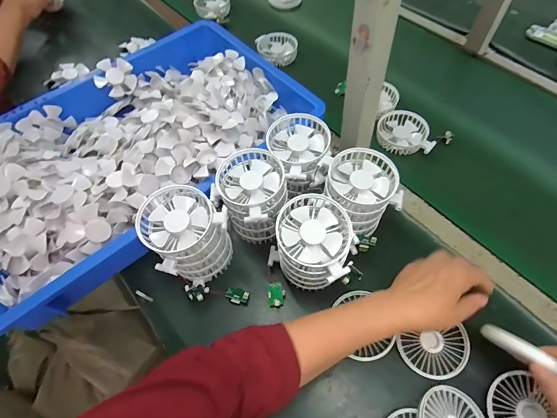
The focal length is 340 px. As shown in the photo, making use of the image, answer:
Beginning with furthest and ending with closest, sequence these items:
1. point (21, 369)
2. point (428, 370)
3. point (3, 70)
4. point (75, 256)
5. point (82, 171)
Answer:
point (21, 369)
point (3, 70)
point (82, 171)
point (75, 256)
point (428, 370)

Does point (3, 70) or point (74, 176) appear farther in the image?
point (3, 70)

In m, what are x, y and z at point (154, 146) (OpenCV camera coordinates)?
(-0.190, -0.096, 0.529)

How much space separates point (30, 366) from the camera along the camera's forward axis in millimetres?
911

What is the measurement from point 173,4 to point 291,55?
0.918 meters

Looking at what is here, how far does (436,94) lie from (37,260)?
87.3 centimetres

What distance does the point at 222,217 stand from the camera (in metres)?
0.424

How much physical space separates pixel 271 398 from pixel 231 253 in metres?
0.214

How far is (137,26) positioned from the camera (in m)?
0.945

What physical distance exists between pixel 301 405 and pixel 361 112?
40.6 cm

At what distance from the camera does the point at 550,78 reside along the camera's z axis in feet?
2.276

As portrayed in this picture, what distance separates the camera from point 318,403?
0.415 metres

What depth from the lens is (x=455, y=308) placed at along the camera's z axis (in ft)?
1.191

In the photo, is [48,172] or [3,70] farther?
[3,70]

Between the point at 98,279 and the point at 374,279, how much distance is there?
0.391 m

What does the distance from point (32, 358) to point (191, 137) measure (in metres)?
0.805

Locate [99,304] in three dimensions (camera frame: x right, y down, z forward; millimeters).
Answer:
(-523, 281, 1012)

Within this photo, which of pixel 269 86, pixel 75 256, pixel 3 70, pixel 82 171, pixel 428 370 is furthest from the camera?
pixel 3 70

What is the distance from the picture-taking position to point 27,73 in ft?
2.772

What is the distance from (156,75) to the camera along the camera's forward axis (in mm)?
661

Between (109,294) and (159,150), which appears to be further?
(109,294)

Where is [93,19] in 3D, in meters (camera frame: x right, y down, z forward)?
(-0.485, -0.502, 0.912)

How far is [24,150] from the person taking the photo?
559 mm
